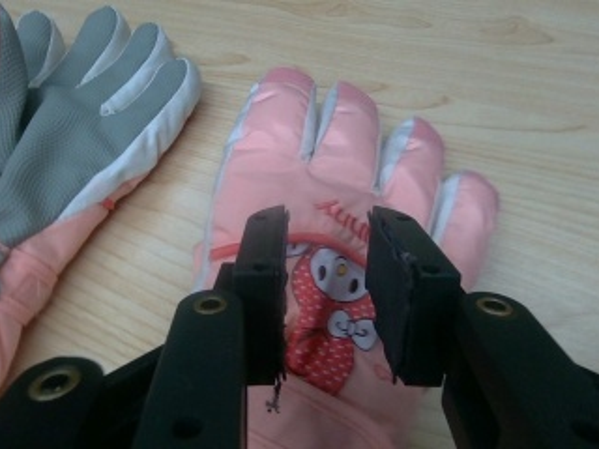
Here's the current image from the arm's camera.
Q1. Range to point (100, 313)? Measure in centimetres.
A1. 17.0 cm

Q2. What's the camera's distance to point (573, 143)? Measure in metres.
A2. 0.197 m

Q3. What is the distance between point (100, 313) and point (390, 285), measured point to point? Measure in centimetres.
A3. 13.7 cm

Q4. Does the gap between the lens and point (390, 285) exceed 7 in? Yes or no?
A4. no

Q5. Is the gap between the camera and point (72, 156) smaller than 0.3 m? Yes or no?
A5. yes

